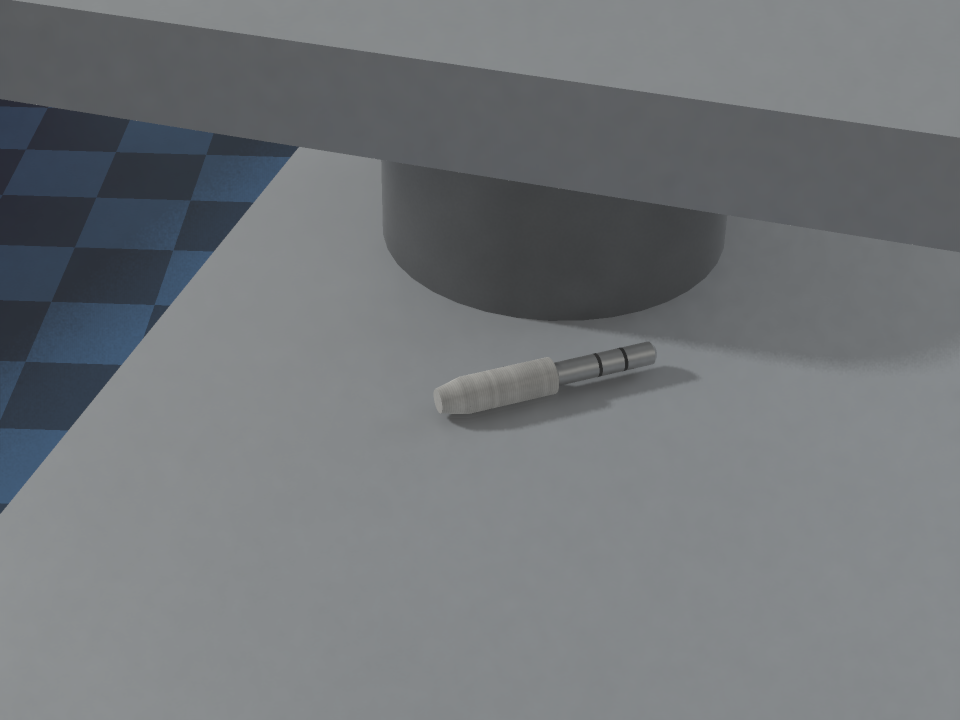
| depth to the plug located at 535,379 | 0.457 meters |
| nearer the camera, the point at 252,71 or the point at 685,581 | the point at 252,71 |
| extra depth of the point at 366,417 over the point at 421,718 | 0.085 meters |
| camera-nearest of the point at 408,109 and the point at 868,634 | the point at 408,109 |
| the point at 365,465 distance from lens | 0.439 meters |
